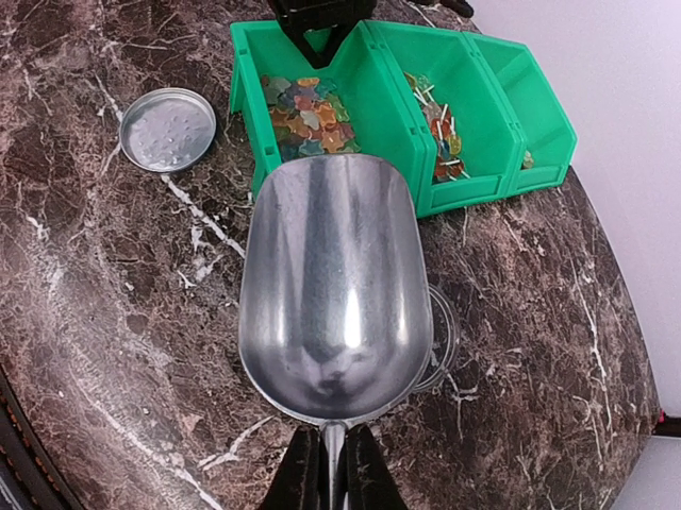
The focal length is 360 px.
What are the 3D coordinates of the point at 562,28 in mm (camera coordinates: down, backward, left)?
(-326, -378, -332)

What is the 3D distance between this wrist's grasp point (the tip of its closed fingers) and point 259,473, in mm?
204

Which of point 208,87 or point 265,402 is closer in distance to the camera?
point 265,402

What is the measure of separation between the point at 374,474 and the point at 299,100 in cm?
31.5

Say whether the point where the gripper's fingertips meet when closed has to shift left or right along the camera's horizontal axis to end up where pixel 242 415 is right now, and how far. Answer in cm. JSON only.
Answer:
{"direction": "left", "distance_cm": 6.8}

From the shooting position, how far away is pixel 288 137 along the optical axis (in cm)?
30.6

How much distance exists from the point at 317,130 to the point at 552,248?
321 mm

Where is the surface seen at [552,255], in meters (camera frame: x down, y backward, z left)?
(0.000, -0.399, -0.278)

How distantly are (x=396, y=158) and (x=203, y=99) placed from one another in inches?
6.94

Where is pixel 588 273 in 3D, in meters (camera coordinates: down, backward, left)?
(0.025, -0.420, -0.360)

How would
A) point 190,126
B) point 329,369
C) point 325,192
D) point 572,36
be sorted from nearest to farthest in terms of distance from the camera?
1. point 329,369
2. point 325,192
3. point 190,126
4. point 572,36

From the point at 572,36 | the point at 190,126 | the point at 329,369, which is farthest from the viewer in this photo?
the point at 572,36

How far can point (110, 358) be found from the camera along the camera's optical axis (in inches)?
9.20

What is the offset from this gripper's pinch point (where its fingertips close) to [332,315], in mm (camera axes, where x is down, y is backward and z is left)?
(-36, -5, 0)

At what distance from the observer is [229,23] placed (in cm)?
32.8

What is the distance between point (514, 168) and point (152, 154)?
0.337m

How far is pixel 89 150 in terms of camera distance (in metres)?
0.259

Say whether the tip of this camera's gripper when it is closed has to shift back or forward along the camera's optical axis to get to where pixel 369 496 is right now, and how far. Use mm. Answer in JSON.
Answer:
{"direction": "back", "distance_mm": 34}

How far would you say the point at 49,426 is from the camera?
0.203 meters

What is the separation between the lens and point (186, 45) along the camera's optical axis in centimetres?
30.8

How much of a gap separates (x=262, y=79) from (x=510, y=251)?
31.4cm

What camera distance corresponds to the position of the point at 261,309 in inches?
3.90

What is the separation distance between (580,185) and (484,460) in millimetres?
412

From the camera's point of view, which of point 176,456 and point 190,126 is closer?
point 176,456

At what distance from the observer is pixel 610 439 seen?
1.251 ft

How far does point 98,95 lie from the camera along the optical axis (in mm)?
270

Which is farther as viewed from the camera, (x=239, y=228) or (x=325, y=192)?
(x=239, y=228)
